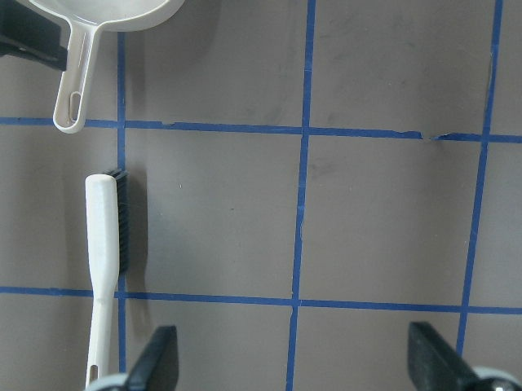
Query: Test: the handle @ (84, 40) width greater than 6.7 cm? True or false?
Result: false
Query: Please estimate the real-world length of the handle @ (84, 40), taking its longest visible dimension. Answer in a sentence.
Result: Measured along its longest side, the handle @ (84, 40) is about 12.3 cm.
